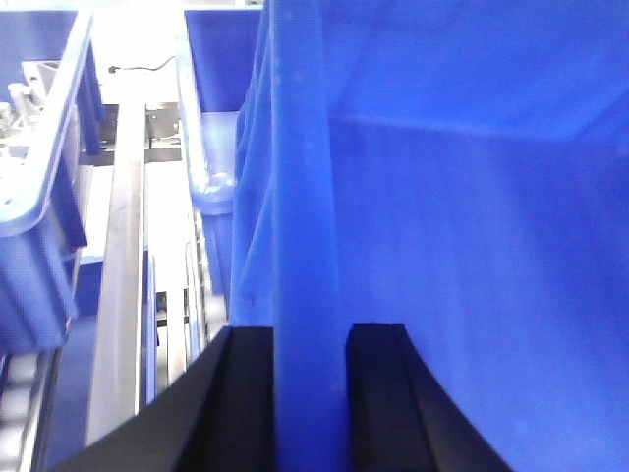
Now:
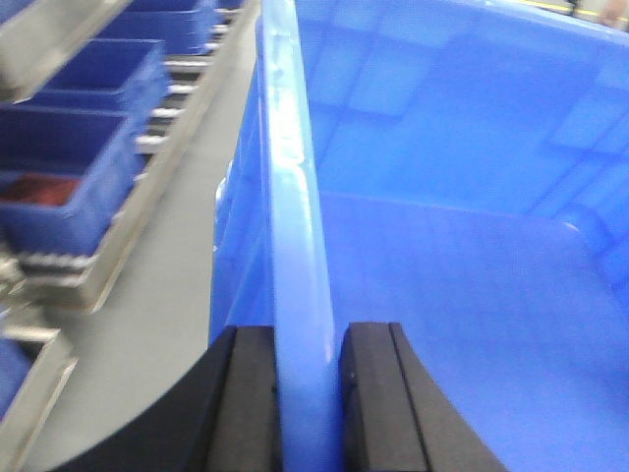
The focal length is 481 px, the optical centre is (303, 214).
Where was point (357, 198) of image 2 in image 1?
[429, 328]
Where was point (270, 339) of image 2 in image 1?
on the gripper
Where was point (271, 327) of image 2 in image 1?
on the gripper
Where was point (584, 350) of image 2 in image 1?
out of view
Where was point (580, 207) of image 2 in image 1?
out of view
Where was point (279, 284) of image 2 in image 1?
moved
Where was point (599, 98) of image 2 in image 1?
out of view
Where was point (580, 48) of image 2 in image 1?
out of view
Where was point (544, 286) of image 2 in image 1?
out of view
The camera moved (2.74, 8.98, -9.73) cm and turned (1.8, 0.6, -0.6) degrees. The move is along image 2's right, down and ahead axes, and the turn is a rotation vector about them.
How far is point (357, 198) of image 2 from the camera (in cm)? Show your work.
Match in image 1: (429, 328)
Lens distortion: small
Without the rotation = (429, 328) rotated by (-1.8, -0.6, 0.6) degrees = (423, 345)
Disparity in y = 345 - 198 = 147 px
Pixels from centre = 345 - 214 = 131 px
Depth = (focal length * move down - pixels from centre * move ahead) / disparity = (481 * 8.98 - 131 * (-9.73)) / 147 = (4319.38 - (-1274.63)) / 147 = 5594.01 / 147 = 38.1 cm
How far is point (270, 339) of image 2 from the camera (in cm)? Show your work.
Match in image 1: it moves with the camera, so can't triangulate
Estimated depth ≈ 10.6 cm
